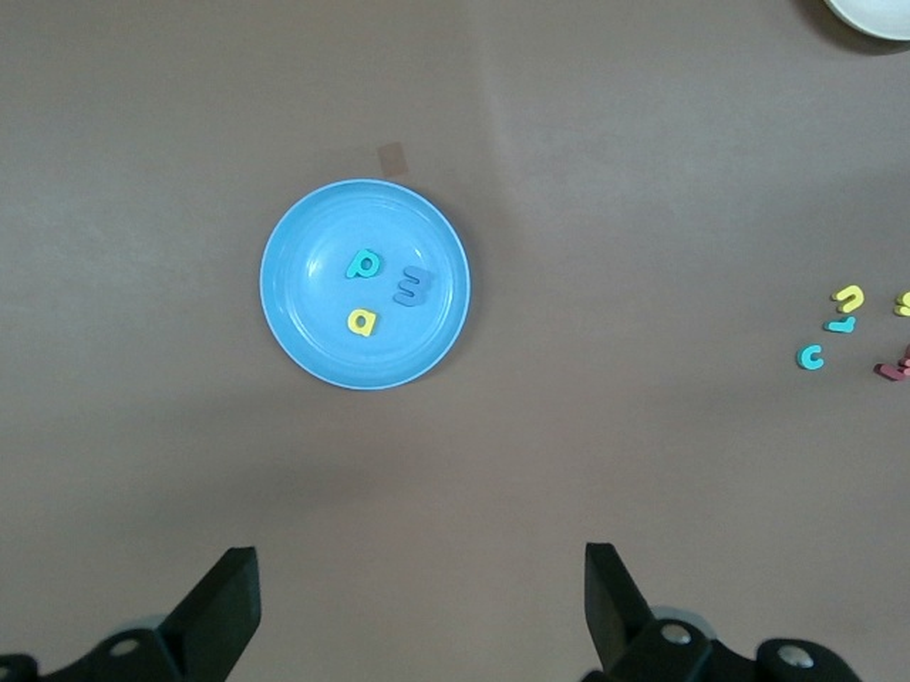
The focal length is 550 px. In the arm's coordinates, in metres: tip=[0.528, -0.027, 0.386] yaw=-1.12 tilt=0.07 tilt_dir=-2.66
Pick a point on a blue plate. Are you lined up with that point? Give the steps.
Blue plate: at (364, 280)
Going straight down, the gripper lands at: (448, 351)
Gap right in the picture ≈ -0.080 m
Gap up in the picture ≈ 0.069 m
Picture right, in the arm's axes = (cos(yaw), sin(yaw)) = (cos(-1.12), sin(-1.12)) = (0.436, -0.900)
Picture up, in the arm's axes = (-sin(yaw), cos(yaw)) = (0.900, 0.436)
Move = gap right * picture right + gap up * picture up = -0.080 * (0.436, -0.900) + 0.069 * (0.900, 0.436) = (0.027, 0.102) m
Target = tip + move = (0.528, -0.027) + (0.027, 0.102) = (0.555, 0.075) m
Length of the move = sqrt(0.027^2 + 0.102^2) = 0.106 m
Lined up (within 0.02 m)? 0.106 >= 0.02, so no
